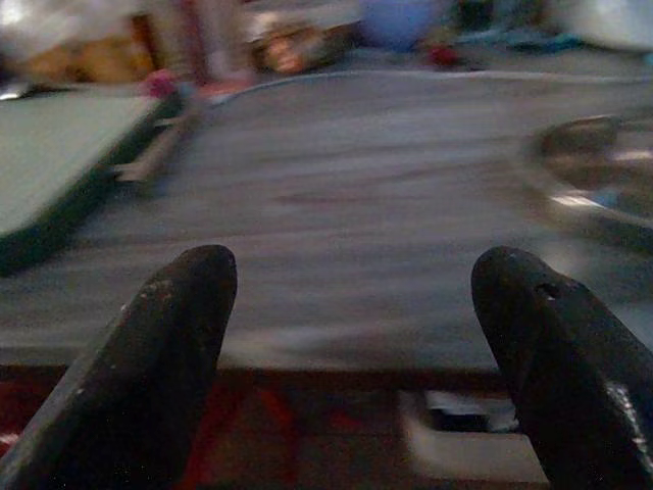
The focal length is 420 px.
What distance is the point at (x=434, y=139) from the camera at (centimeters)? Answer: Maybe 33.1 cm.
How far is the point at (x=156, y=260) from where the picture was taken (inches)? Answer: Close to 9.1 in.
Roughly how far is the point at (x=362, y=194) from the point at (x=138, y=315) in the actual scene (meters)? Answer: Close to 0.215 m.
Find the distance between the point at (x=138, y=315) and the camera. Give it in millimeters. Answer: I'd say 67 mm.
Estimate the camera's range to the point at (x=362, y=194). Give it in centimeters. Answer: It's about 27.0 cm away.
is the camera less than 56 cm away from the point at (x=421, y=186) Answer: Yes
